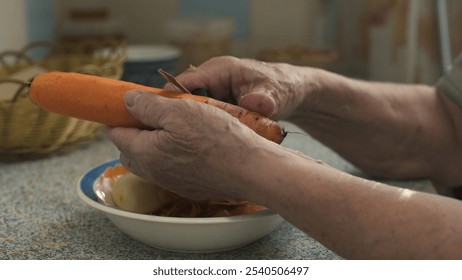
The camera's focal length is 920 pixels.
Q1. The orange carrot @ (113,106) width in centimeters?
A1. approx. 3.9 centimeters

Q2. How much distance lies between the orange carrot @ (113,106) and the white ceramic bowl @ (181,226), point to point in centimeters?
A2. approx. 13.2 centimeters

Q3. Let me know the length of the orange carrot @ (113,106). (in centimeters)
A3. approx. 23.5 centimeters

